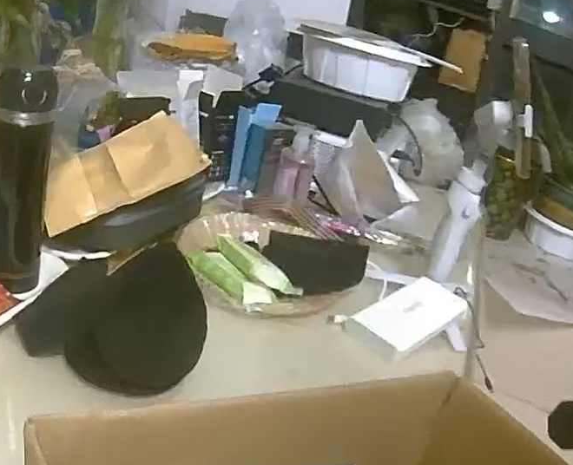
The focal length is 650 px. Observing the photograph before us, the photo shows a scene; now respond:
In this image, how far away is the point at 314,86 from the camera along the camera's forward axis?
1149 mm

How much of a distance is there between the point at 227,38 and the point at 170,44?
164 mm

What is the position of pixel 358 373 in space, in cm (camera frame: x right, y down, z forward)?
(7.8, 14.7, 67.2)

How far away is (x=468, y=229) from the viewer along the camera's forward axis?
0.827 meters

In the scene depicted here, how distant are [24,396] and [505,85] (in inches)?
59.41

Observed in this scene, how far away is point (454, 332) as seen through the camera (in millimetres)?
794

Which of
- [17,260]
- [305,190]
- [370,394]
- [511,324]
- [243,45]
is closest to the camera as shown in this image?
[370,394]

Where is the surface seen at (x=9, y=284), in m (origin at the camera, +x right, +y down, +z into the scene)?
(-0.290, 0.050, 0.631)

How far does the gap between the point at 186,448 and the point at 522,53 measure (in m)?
0.616

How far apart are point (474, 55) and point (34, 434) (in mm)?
1539

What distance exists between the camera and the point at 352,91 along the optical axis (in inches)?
45.06

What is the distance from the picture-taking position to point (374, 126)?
1.122 m

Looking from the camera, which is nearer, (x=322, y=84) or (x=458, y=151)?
(x=322, y=84)

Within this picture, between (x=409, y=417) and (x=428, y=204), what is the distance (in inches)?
38.89

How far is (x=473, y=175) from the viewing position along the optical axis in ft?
2.675

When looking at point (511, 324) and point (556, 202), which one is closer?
point (511, 324)

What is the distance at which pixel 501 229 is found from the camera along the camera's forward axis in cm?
180.5

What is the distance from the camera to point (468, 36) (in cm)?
155.5

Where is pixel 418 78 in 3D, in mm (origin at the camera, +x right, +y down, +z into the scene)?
(346, -399, 1604)

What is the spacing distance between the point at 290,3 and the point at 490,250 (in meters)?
0.832

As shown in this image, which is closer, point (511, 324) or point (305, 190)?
point (305, 190)

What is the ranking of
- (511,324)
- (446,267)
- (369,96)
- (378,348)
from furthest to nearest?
(511,324)
(369,96)
(446,267)
(378,348)

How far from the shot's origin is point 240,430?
30.9cm
